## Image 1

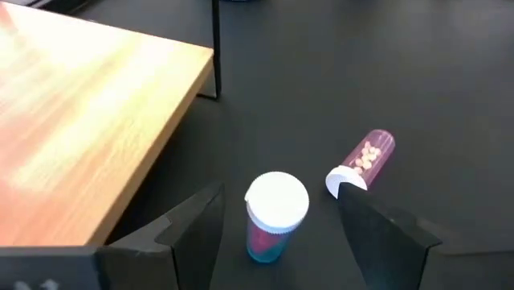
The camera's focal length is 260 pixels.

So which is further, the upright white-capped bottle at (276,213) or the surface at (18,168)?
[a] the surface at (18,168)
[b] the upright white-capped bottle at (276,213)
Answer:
[a] the surface at (18,168)
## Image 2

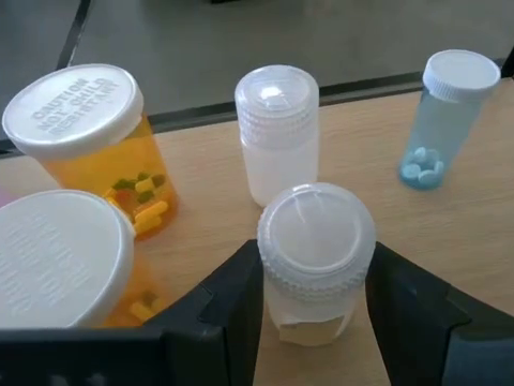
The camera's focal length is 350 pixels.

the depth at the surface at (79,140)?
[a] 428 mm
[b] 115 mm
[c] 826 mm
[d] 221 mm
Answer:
[b] 115 mm
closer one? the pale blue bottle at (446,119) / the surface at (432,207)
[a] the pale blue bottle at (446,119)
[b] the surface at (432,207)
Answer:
[a] the pale blue bottle at (446,119)
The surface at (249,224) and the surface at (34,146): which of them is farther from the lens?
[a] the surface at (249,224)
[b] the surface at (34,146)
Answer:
[a] the surface at (249,224)
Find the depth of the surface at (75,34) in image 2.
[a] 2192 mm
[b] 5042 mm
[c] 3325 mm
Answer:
[a] 2192 mm
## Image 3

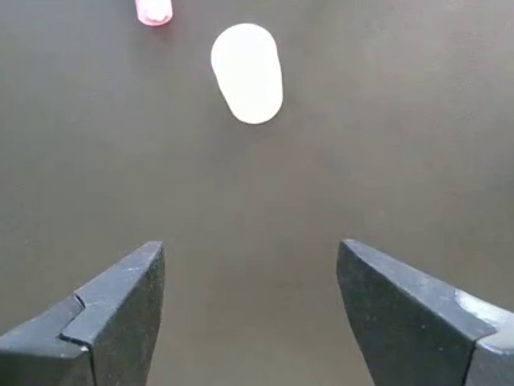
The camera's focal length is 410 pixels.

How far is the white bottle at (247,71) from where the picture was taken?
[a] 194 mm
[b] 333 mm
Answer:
[a] 194 mm
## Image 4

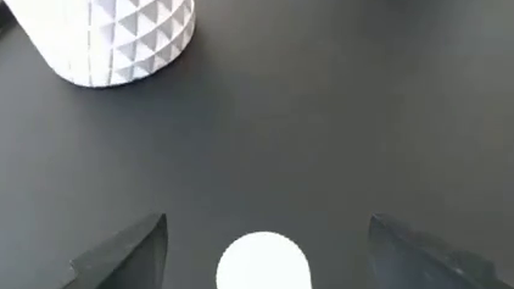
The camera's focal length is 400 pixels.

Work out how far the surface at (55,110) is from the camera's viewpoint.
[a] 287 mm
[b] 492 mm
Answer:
[a] 287 mm
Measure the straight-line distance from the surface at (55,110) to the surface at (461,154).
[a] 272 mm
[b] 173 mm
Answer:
[a] 272 mm
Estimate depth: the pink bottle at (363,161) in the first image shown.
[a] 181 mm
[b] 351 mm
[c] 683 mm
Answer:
[a] 181 mm
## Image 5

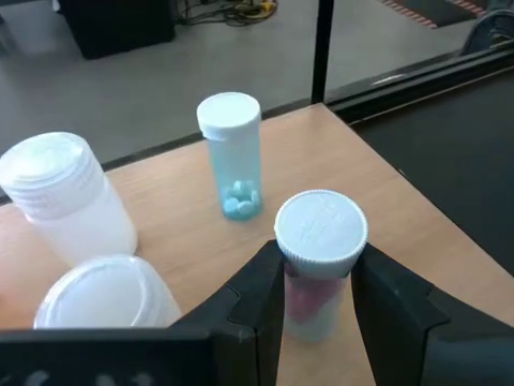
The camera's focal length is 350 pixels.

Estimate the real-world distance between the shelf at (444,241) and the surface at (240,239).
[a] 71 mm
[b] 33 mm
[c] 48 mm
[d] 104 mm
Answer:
[d] 104 mm
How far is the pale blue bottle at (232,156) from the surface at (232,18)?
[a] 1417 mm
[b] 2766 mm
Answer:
[b] 2766 mm
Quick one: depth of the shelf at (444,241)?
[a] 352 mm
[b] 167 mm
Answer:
[b] 167 mm
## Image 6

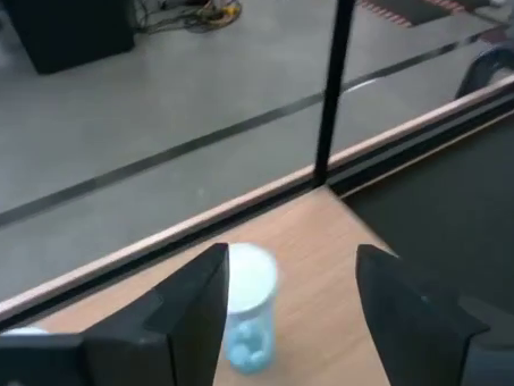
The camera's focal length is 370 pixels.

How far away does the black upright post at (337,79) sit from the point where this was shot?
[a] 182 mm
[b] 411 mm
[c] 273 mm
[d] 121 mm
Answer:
[a] 182 mm
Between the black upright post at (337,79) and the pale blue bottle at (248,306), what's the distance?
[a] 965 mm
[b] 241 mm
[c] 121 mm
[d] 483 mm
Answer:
[c] 121 mm
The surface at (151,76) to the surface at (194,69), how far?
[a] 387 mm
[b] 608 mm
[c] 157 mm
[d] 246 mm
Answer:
[d] 246 mm
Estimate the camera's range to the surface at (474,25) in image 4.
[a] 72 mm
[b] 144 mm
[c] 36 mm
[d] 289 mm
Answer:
[d] 289 mm
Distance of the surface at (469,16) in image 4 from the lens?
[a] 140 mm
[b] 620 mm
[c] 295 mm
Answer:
[c] 295 mm
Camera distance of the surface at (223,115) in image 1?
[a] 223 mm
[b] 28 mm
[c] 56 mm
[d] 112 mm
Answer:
[a] 223 mm
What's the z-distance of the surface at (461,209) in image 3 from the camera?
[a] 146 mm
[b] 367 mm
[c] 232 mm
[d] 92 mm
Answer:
[c] 232 mm
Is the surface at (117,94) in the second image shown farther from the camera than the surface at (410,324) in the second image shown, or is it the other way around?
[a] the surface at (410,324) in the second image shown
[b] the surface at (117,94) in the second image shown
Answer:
[b] the surface at (117,94) in the second image shown
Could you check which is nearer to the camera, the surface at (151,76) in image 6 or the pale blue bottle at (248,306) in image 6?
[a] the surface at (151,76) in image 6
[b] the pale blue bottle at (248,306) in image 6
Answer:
[b] the pale blue bottle at (248,306) in image 6
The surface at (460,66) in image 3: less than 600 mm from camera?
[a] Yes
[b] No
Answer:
[a] Yes
